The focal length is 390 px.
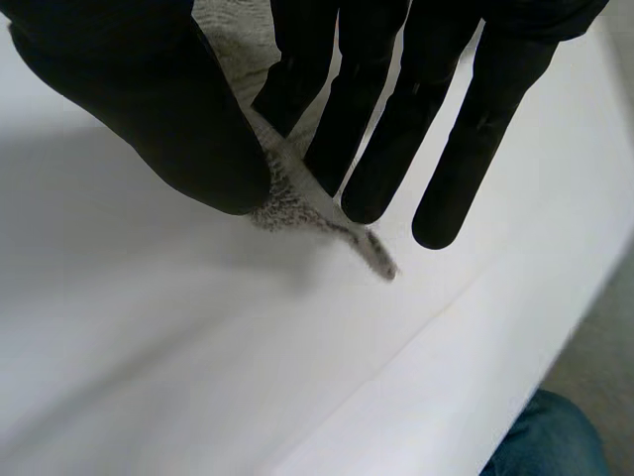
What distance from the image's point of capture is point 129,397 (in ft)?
0.555

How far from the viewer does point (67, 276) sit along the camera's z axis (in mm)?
157

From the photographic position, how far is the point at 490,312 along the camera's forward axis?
1.064 ft

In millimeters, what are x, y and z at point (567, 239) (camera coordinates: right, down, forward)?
(272, 5, 415)

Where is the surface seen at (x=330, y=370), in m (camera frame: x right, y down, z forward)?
(0.010, 0.080, 0.229)

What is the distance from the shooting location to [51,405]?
15.3cm

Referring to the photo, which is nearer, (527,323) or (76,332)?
(76,332)

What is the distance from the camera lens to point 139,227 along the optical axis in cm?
17.3

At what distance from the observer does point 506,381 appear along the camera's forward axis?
0.330 metres

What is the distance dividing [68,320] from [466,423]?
0.282 m

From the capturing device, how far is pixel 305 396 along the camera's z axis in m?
0.219

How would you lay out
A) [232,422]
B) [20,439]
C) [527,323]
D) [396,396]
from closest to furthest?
[20,439]
[232,422]
[396,396]
[527,323]

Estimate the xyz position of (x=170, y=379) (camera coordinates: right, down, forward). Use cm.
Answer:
(-6.6, 6.7, 17.9)

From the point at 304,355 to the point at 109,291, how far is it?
10.8cm

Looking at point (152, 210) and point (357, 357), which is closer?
point (152, 210)

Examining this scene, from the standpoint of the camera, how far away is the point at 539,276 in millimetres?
373

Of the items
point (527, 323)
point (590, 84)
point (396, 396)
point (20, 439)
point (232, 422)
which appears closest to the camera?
point (20, 439)

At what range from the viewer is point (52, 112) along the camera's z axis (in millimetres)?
156

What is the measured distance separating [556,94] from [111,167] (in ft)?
1.542

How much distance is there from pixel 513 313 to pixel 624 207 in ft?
1.089

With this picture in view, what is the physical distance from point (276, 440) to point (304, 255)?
0.331ft

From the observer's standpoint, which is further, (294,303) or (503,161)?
(503,161)

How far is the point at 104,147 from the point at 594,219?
52.2cm
